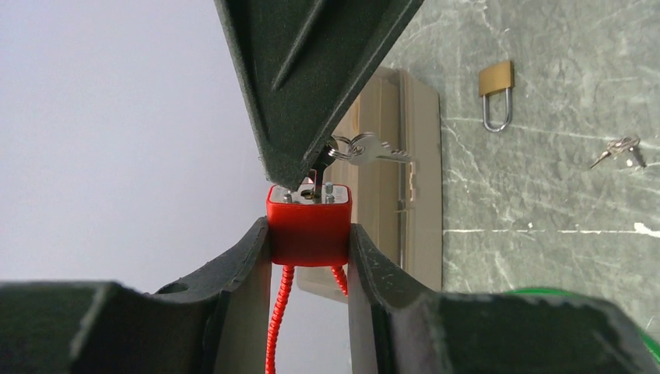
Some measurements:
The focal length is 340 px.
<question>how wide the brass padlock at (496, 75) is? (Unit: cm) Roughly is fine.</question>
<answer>5 cm</answer>
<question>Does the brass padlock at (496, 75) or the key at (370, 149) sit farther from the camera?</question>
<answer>the brass padlock</answer>
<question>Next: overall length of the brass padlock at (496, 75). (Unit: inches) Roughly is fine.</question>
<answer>4 in</answer>
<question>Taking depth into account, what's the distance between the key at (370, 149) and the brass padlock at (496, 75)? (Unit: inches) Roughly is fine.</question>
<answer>21 in</answer>
